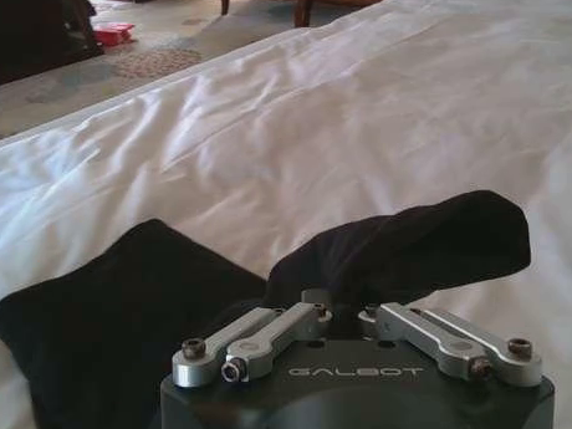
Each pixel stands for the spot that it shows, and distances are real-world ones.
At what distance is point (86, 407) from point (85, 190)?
0.310 metres

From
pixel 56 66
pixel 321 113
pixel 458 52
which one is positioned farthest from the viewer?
pixel 56 66

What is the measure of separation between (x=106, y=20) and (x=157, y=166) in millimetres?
4063

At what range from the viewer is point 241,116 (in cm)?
71.6

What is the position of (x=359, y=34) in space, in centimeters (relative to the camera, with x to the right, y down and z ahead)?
(15.9, -38.9, 101.8)

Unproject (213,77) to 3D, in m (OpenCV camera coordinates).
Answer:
(-0.133, -0.252, 0.890)

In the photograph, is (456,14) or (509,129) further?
(456,14)

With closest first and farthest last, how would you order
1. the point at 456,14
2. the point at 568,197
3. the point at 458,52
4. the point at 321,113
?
the point at 568,197
the point at 321,113
the point at 458,52
the point at 456,14

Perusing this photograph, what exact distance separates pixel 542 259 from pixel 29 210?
55.2cm

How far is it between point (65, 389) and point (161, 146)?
393 mm

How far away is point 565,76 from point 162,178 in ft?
2.099

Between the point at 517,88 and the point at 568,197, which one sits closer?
the point at 568,197

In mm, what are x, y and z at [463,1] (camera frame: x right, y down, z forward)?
(448, -538, 1172)

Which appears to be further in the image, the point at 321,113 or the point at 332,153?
the point at 321,113

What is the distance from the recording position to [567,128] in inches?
23.77

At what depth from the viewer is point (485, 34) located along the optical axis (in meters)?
0.933

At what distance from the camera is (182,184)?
0.590m

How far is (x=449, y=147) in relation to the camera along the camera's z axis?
602 millimetres

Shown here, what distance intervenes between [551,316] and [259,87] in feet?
1.958

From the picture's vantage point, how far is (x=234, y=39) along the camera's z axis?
3.348m

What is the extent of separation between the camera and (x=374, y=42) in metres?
0.943

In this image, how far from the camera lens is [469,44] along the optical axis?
0.899 m

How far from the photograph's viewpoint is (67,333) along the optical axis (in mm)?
402
